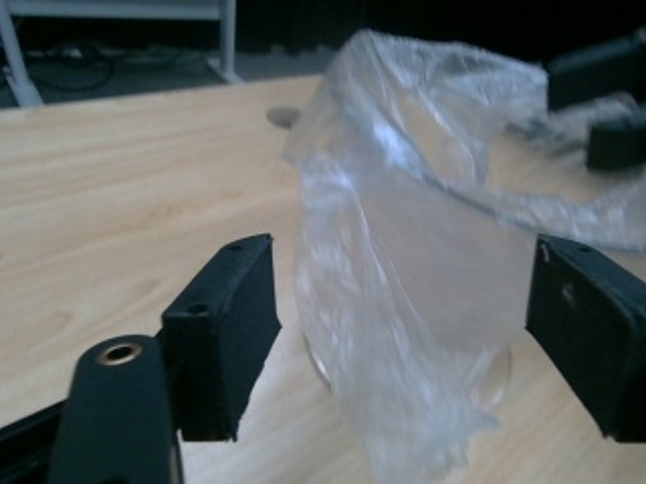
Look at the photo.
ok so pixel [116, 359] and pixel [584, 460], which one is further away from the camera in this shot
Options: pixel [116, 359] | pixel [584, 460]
pixel [584, 460]

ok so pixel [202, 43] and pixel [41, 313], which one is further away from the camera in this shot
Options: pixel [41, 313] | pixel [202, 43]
pixel [202, 43]

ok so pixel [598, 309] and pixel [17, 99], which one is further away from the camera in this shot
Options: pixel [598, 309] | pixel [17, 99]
pixel [17, 99]

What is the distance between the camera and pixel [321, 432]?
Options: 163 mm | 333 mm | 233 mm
233 mm

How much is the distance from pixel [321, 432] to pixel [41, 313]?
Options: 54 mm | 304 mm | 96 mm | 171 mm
171 mm

